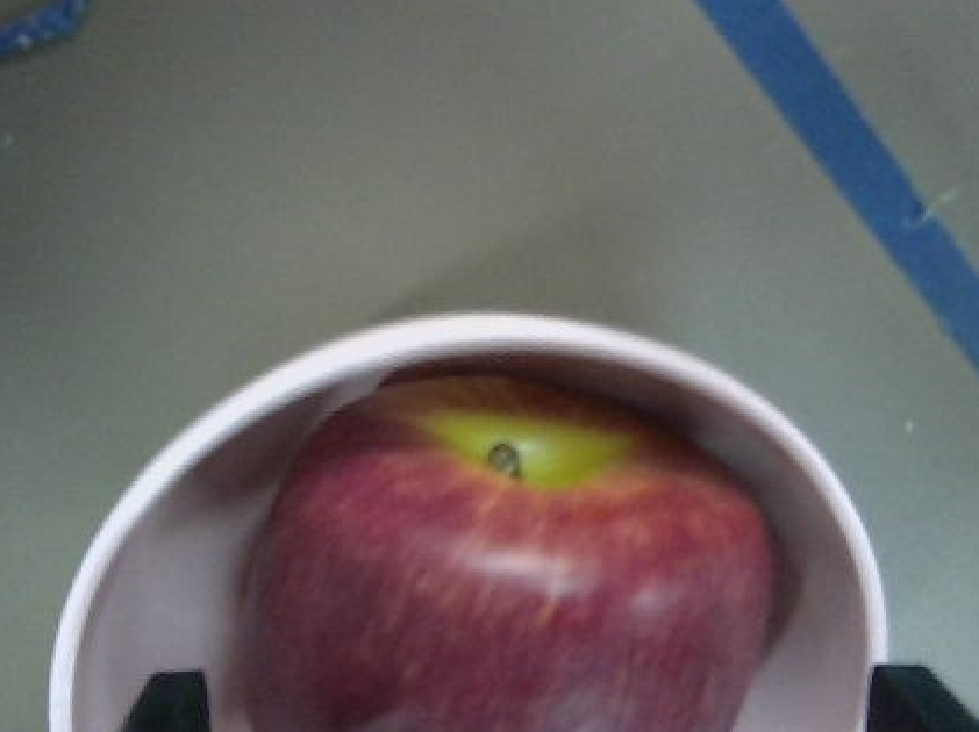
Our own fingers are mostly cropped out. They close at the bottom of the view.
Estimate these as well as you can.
how far left right up down to get on the bowl @ (152, 600)
A rough figure will do.
Left: 6 centimeters, up: 1 centimeter
What planar nudge makes the fingers point straight at the apple? A rough figure will do.
Left: 0 centimeters, up: 2 centimeters
